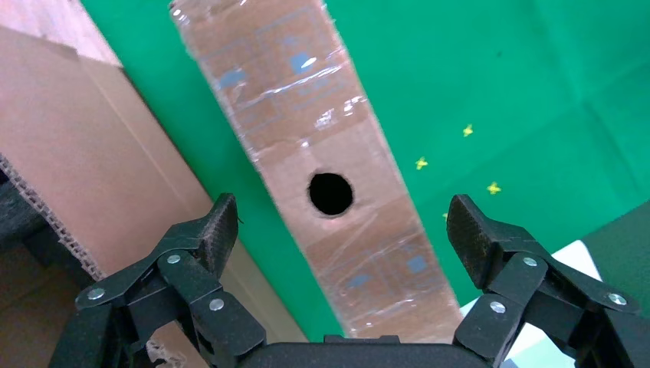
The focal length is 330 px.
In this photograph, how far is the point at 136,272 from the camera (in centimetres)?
10.2

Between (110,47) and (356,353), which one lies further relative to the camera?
(110,47)

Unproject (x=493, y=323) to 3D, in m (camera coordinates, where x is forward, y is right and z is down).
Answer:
(0.080, 0.040, 0.032)

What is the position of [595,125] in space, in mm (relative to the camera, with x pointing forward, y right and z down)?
(389, 318, -74)

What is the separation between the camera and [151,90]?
323mm

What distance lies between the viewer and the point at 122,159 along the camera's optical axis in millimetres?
250

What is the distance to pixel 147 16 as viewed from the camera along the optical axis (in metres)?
0.304

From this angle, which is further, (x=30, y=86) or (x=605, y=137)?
(x=605, y=137)

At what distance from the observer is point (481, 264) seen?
0.127m

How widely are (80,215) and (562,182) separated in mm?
480

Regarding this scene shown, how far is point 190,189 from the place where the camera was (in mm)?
328

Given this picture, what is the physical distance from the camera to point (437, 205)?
39.4cm

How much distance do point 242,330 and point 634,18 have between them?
0.505 metres

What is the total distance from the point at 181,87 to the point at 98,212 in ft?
0.561

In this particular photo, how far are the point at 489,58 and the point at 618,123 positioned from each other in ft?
0.608

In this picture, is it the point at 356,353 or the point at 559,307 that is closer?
the point at 356,353

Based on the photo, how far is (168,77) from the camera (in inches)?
12.66
